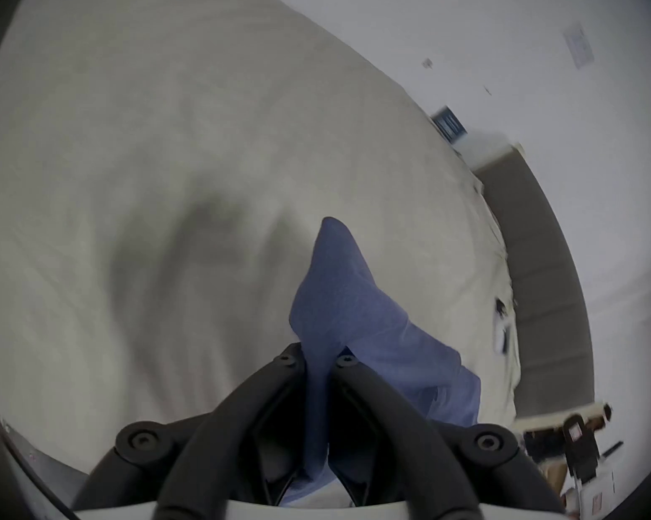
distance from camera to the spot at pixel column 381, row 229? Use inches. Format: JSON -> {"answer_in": 12.9}
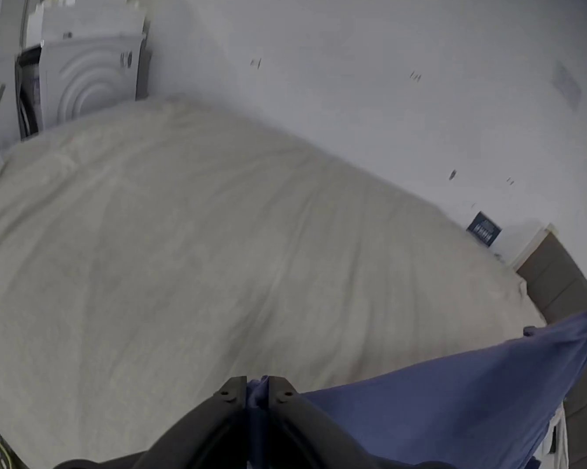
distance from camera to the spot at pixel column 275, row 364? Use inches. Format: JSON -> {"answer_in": 10.3}
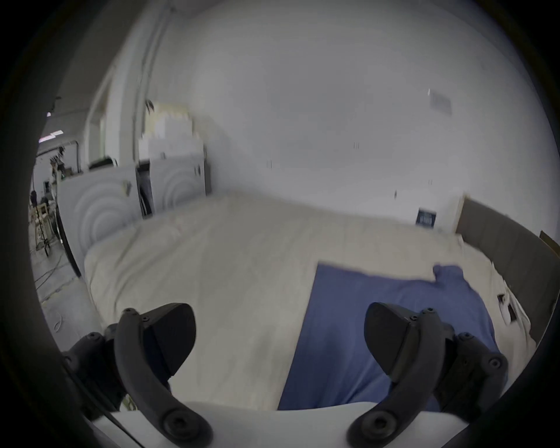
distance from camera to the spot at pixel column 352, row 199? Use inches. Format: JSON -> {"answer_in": 44.0}
